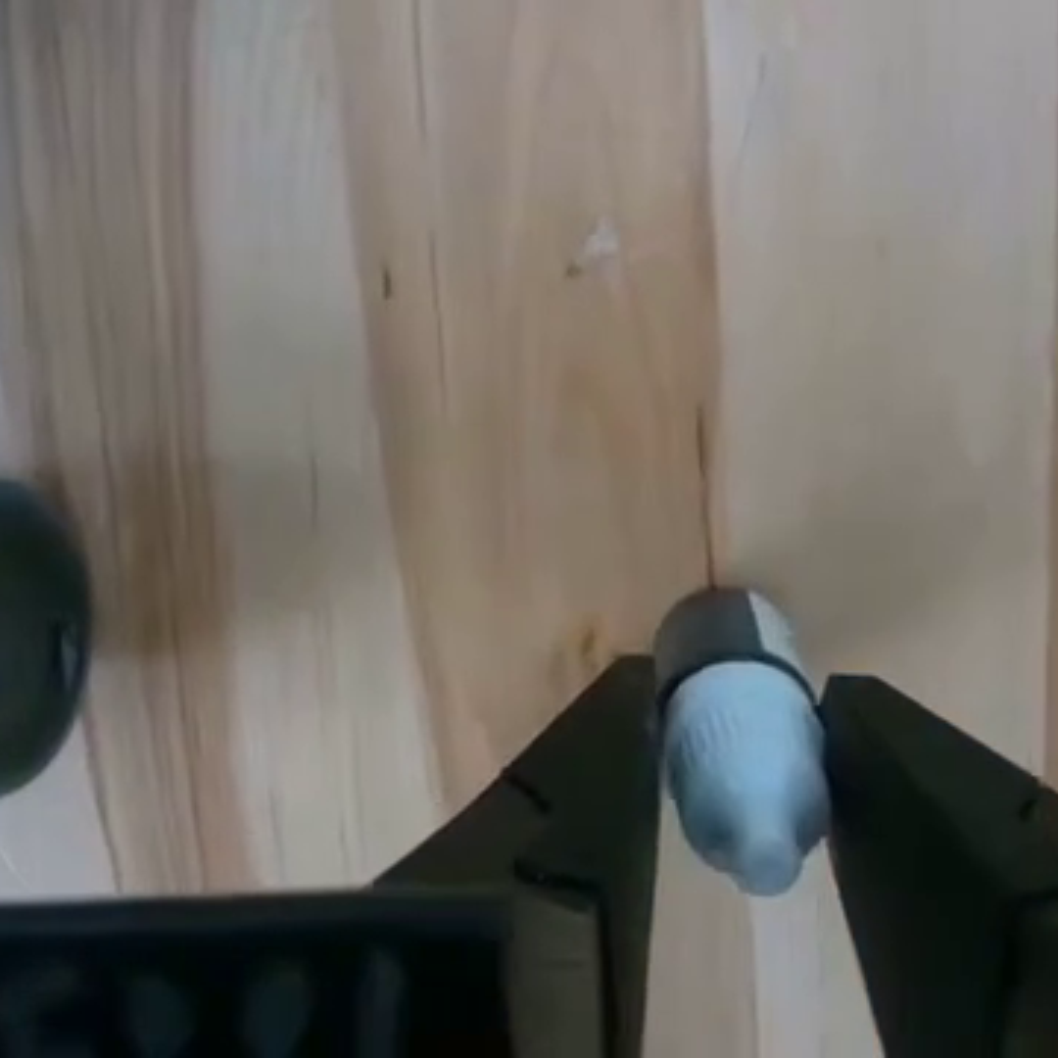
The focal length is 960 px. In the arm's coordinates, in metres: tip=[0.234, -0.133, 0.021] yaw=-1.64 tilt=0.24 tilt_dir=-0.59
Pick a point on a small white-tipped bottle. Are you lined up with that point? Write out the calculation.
Small white-tipped bottle: at (745, 736)
Spot straight below the gripper: (751, 703)
Offset right in the image: about -0.004 m
Offset up in the image: about 0.003 m
Image right, in the arm's axes = (cos(yaw), sin(yaw)) = (cos(-1.64), sin(-1.64)) = (-0.069, -0.998)
Image up, in the arm's axes = (-sin(yaw), cos(yaw)) = (0.998, -0.069)
Move = offset right * image right + offset up * image up = -0.004 * (-0.069, -0.998) + 0.003 * (0.998, -0.069) = (0.003, 0.004) m
New position = tip + move = (0.234, -0.133) + (0.003, 0.004) = (0.237, -0.129) m
Length of the move = sqrt(0.003^2 + 0.004^2) = 0.005 m
Lined up (within 0.02 m)? 0.005 < 0.02, so yes
